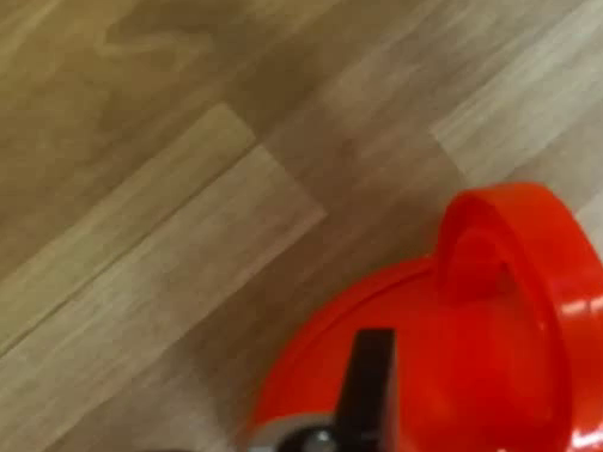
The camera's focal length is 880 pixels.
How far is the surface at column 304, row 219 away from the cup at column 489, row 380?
7.0 centimeters
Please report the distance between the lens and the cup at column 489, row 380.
19.5 centimeters
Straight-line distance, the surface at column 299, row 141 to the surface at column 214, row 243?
3.5 centimeters
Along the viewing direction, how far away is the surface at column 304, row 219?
23.8 centimeters
